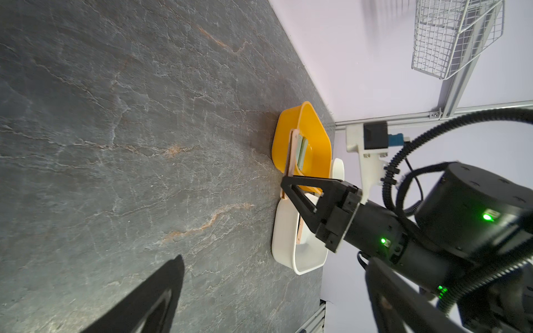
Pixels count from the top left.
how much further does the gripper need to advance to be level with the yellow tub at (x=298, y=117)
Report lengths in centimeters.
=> Approx. 32.4 cm.
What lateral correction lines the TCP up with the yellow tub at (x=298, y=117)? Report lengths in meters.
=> 0.062 m to the right, more or less.
